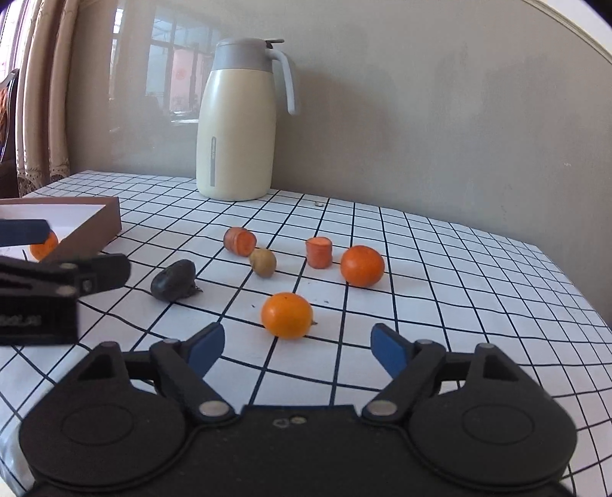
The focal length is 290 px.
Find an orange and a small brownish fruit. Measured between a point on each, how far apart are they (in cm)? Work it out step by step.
Orange: pixel (287, 314), depth ≈ 19.5 cm
Small brownish fruit: pixel (263, 262), depth ≈ 26.5 cm
Difference in the image plane ≈ 4.3 cm
Depth difference = 26.5 - 19.5 = 7.0 cm
Distance = √(difference in the image plane² + depth difference²) = √(4.3² + 7.0²) = 8.2 cm
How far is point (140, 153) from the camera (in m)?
0.578
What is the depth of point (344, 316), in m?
0.237
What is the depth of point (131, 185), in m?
0.491
